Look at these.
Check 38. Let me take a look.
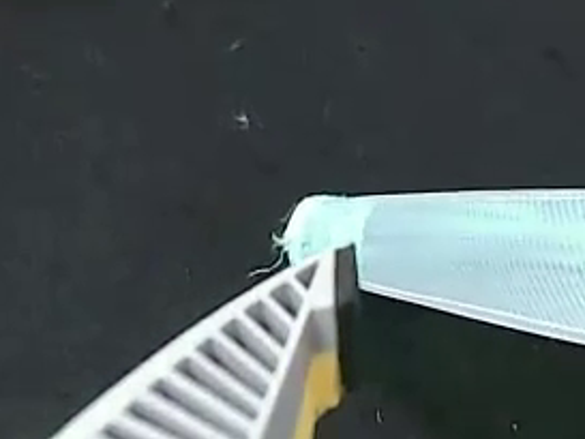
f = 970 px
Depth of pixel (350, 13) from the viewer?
roughly 423 mm
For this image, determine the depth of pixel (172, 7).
roughly 419 mm
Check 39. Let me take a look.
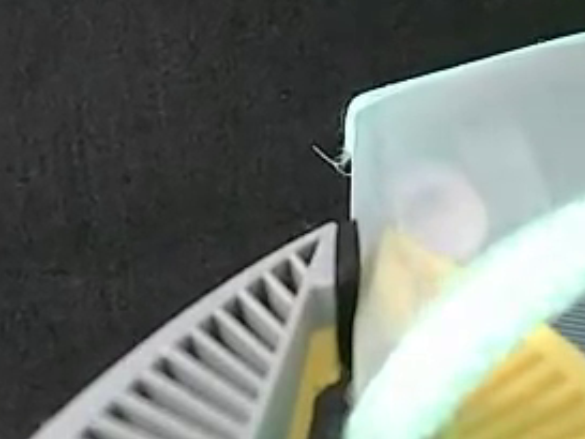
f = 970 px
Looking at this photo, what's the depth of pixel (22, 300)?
roughly 268 mm
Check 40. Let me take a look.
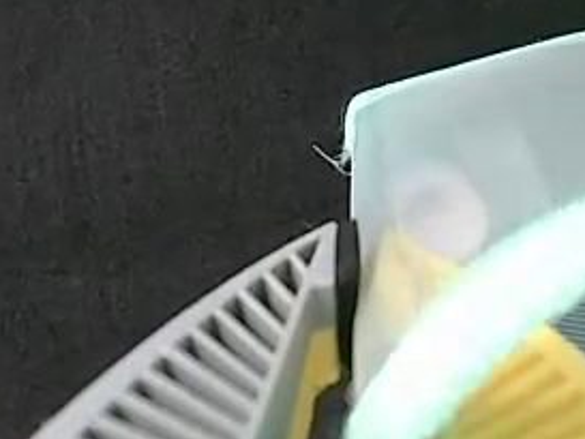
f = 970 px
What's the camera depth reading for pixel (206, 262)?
roughly 259 mm
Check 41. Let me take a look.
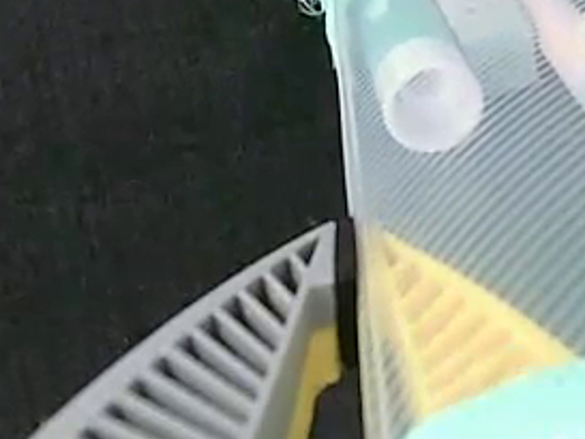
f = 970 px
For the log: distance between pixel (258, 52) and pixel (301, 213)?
roughly 41 mm
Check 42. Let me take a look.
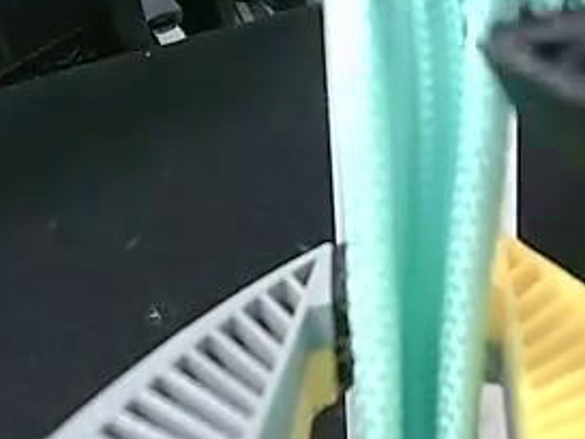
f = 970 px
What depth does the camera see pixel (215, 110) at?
roughly 473 mm
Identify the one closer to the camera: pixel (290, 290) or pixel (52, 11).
pixel (290, 290)
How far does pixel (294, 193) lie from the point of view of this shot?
roughly 423 mm
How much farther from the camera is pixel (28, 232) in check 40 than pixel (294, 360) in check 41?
154 mm
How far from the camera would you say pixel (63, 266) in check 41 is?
roughly 252 mm
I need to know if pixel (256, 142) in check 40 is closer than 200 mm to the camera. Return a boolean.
false
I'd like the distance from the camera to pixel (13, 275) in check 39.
roughly 269 mm
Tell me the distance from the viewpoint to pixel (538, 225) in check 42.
roughly 384 mm
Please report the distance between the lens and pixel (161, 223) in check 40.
roughly 262 mm
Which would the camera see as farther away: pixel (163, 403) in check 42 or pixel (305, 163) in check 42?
pixel (305, 163) in check 42
